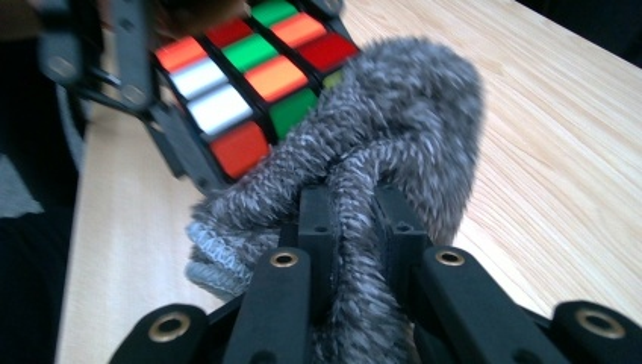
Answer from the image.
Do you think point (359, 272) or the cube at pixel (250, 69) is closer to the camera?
Between point (359, 272) and the cube at pixel (250, 69), the one more in the foreground is point (359, 272).

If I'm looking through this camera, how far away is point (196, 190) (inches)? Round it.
Along the camera's viewing axis, point (196, 190) is 9 in out.

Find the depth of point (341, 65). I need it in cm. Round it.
Looking through the camera, point (341, 65) is about 9 cm away.

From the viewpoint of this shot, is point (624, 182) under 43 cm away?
yes

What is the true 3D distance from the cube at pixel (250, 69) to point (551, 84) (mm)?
The distance from the cube at pixel (250, 69) to point (551, 84) is 382 mm.

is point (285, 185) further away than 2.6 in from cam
yes

